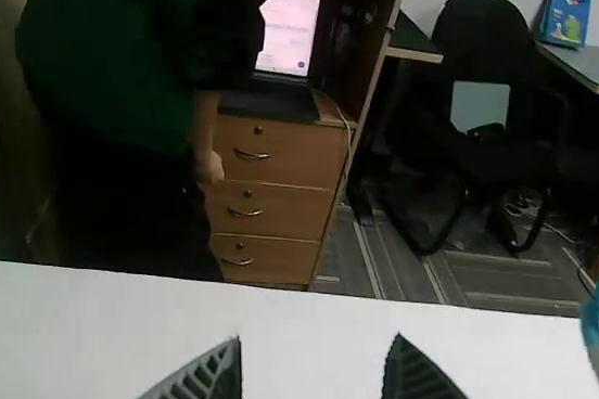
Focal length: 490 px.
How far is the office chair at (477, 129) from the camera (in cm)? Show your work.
Real size ≈ 53.5 cm
Edge pixels: (395, 111), (559, 147)
Size in pixels = √((559 − 395)² + (147 − 111)²) = 168 px
Distance from the camera = focal length × real size ÷ size in pixels = 490 × 53.5 ÷ 168 = 156.0 cm
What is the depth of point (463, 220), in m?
1.840
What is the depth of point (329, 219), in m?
1.288
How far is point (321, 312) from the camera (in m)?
0.546
